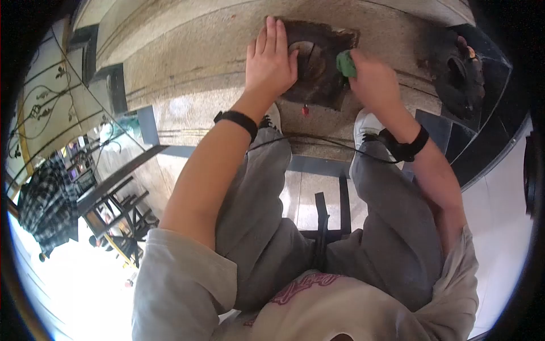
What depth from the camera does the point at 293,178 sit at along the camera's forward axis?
955 mm

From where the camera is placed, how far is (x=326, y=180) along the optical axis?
2.975ft

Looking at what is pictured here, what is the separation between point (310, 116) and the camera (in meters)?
0.570

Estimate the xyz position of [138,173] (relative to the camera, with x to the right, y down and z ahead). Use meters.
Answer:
(-1.521, -0.029, 1.545)

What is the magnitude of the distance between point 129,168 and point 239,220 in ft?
3.335

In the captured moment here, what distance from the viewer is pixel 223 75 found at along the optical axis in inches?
16.38

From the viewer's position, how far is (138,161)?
2.777ft

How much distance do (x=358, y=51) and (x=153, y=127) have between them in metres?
1.030

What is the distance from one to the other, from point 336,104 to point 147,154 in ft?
3.465

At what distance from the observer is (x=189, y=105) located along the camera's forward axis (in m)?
0.680

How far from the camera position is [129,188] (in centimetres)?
179.8

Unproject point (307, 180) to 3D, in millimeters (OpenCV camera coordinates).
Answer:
(187, 24, 945)

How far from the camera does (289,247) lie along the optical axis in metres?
0.287

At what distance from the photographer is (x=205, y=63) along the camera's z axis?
16.06 inches

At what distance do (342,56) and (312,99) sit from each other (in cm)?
12.1

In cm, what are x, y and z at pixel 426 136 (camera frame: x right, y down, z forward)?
(25.9, -6.7, 20.3)

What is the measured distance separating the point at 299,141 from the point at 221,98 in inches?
14.12
